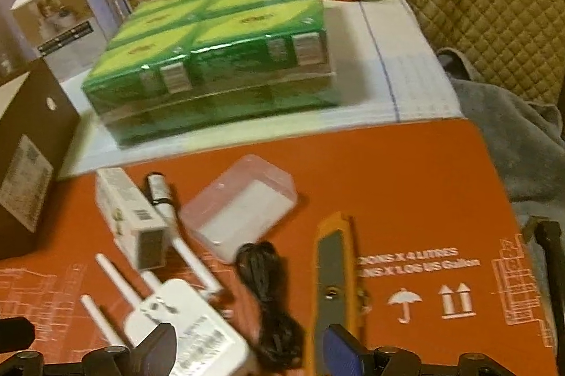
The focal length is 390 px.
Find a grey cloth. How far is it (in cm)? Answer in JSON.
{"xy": [545, 181], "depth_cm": 52.4}
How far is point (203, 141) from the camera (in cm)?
41.2
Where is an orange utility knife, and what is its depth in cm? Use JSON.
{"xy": [335, 300], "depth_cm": 24.9}
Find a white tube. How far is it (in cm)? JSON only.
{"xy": [94, 311], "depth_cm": 29.5}
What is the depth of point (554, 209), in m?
0.534
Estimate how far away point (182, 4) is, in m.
0.444
